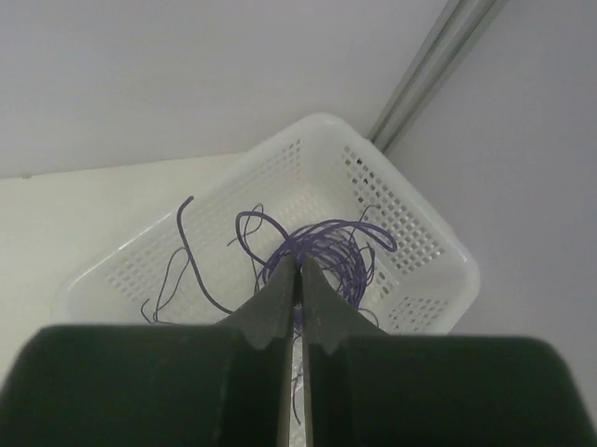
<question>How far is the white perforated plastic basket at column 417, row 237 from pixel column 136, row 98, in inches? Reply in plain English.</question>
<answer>In the real scene, the white perforated plastic basket at column 417, row 237 and pixel column 136, row 98 are separated by 13.3 in, point to point.</answer>
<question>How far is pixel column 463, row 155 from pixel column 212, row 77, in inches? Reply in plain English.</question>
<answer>In the real scene, pixel column 463, row 155 and pixel column 212, row 77 are separated by 10.7 in, point to point.</answer>
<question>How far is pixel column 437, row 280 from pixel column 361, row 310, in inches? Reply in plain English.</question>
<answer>In the real scene, pixel column 437, row 280 and pixel column 361, row 310 are separated by 3.9 in, point to point.</answer>
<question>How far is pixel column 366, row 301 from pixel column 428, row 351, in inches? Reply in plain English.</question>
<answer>In the real scene, pixel column 366, row 301 and pixel column 428, row 351 are separated by 17.3 in, point to point.</answer>
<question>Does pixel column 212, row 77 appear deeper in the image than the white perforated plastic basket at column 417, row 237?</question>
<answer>no</answer>
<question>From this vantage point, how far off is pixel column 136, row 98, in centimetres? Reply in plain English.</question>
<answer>The camera is separated from pixel column 136, row 98 by 36.1 cm.</answer>
